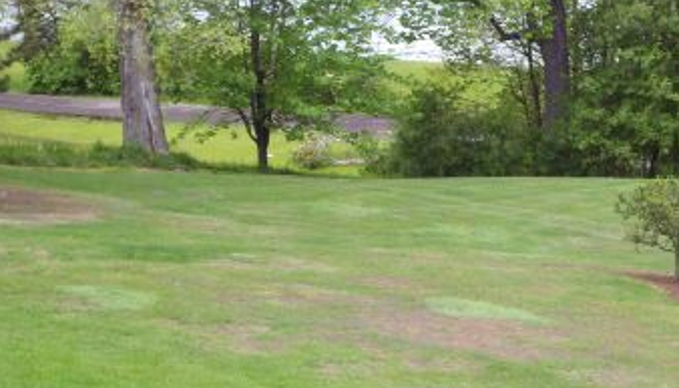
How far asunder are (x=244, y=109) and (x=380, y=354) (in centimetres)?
2345

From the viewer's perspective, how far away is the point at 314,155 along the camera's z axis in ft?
118

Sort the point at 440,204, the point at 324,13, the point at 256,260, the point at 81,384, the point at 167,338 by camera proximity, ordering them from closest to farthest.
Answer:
the point at 81,384
the point at 167,338
the point at 256,260
the point at 440,204
the point at 324,13

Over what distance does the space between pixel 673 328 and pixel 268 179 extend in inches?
600

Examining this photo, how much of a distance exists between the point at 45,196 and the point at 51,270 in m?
7.10

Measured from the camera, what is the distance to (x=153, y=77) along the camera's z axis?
2942 cm

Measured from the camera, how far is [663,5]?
3516cm

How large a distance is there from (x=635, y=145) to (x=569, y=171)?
2.18 metres

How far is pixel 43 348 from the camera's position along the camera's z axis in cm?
987

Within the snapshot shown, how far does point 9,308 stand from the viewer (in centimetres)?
1124

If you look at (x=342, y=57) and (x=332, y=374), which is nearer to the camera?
(x=332, y=374)

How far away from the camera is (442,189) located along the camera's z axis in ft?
88.7

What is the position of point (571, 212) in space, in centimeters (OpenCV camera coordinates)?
(460, 36, 2411)

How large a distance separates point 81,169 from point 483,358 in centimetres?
1654

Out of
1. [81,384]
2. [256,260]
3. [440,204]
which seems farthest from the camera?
[440,204]

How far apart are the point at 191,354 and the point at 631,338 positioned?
482 cm

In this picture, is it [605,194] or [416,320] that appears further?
[605,194]

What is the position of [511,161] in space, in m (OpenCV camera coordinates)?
(5.01, -0.94, 35.59)

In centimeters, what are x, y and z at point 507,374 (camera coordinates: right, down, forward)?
(147, 159, 1072)

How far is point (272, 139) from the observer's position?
135 feet

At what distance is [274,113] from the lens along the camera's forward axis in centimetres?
3362

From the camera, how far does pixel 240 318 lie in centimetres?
1195

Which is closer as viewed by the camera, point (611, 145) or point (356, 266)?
point (356, 266)
